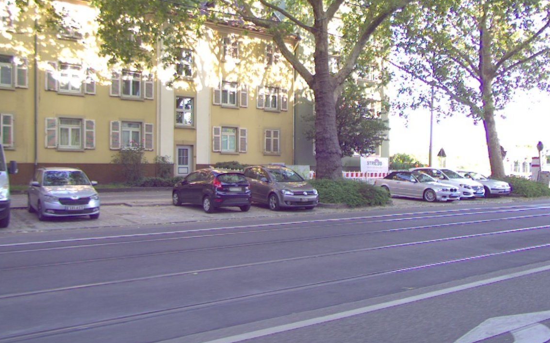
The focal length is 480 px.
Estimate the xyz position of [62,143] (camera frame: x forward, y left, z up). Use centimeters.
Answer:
(2515, 1157, 148)

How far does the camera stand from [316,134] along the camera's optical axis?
2058cm

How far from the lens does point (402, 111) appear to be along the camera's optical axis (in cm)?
3286

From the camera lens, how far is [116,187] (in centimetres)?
2289

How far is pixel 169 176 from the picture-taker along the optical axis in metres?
24.9

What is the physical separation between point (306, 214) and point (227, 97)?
18359 mm

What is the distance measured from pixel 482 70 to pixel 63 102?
25.1 metres

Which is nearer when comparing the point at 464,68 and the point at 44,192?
the point at 44,192

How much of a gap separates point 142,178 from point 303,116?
12.9 m

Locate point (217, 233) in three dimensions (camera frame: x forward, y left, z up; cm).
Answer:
(1011, 123, -128)

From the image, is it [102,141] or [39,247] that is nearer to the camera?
[39,247]

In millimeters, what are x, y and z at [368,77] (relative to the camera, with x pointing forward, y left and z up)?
(38839, -7502, 7288)

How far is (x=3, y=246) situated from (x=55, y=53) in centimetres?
1928

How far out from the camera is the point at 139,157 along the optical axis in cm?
2755

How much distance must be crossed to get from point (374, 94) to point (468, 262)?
3286 centimetres

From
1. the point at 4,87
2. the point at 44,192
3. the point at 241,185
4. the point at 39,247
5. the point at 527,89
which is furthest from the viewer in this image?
the point at 527,89

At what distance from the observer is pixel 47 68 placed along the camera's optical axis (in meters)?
24.4

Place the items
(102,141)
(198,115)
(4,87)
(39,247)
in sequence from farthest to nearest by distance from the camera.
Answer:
(198,115) → (102,141) → (4,87) → (39,247)

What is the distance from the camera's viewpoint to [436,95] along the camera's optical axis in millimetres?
31550

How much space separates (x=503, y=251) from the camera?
8542 millimetres

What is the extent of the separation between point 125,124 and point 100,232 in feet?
59.1

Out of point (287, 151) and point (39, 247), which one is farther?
point (287, 151)

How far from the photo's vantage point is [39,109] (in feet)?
79.5
